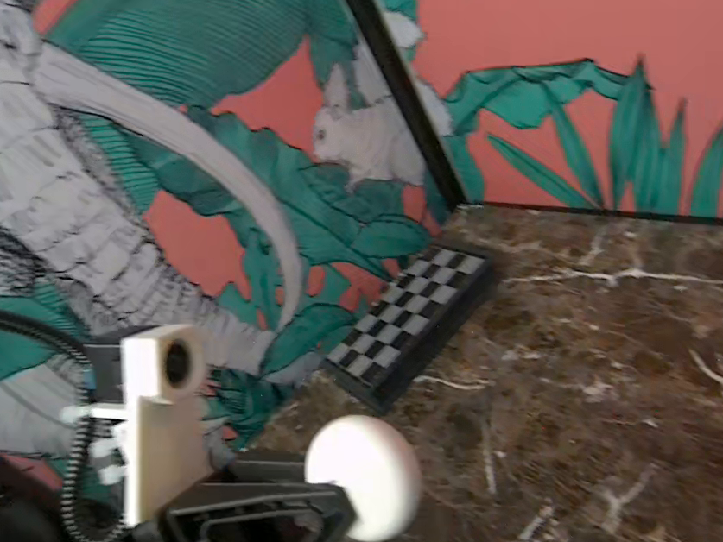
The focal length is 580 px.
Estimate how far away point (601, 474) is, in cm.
52.0
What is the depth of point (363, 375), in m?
0.733
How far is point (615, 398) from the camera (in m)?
0.566
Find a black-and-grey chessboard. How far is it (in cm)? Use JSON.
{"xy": [393, 341], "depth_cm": 74.9}
